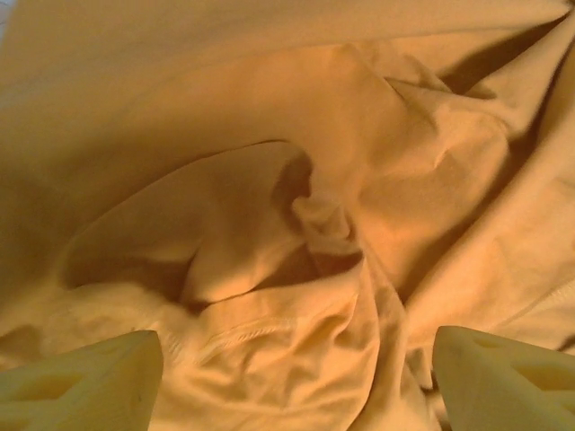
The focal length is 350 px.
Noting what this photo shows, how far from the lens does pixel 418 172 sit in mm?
170

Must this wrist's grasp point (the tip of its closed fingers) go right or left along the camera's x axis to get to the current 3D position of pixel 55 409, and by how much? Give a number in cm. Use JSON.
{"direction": "left", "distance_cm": 4.2}

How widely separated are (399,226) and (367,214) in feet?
0.057

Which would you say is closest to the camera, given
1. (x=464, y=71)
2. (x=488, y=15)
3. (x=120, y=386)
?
(x=120, y=386)

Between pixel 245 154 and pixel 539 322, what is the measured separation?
0.191 meters

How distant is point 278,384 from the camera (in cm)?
16.9

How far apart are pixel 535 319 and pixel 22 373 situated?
0.769ft

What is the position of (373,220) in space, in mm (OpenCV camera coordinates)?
(43, 2, 182)

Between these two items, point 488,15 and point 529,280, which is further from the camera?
point 529,280

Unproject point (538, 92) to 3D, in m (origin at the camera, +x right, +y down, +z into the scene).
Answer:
(0.110, -0.055, 0.154)

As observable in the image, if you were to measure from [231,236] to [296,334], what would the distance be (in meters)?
0.055

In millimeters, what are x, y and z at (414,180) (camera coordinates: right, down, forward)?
(61, -17, 172)

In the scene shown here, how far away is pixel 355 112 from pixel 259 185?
0.195 feet

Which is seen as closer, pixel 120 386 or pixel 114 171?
pixel 120 386

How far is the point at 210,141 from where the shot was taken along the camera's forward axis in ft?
0.559

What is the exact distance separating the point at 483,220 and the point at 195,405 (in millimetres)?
157

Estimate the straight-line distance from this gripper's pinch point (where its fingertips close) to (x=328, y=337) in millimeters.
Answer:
76

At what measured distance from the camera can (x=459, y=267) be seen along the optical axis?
16.8 cm

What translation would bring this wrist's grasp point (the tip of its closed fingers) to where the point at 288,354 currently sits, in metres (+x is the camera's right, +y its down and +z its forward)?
(-0.003, 0.033, 0.076)

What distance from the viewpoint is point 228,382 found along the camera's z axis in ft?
0.523

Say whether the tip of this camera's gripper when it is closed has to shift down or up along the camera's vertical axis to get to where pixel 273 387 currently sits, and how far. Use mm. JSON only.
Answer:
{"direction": "down", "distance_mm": 49}

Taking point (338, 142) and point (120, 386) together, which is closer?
point (120, 386)

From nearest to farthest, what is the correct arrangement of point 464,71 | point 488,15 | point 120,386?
1. point 120,386
2. point 488,15
3. point 464,71

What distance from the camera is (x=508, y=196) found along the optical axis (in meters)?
0.158

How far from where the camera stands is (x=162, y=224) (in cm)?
16.4

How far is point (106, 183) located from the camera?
16.7 cm

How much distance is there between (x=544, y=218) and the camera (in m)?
0.178
